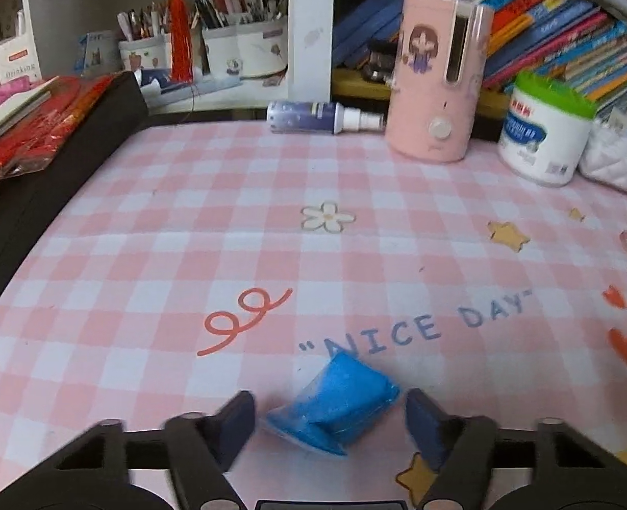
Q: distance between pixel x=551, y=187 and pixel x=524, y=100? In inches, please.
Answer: 3.8 in
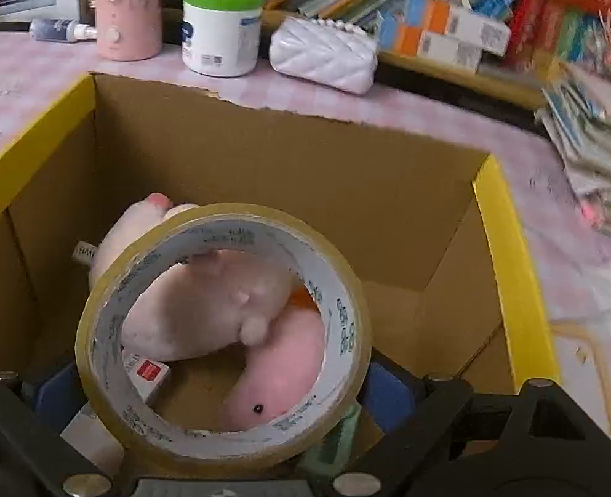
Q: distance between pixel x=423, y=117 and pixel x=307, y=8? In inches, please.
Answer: 9.6 in
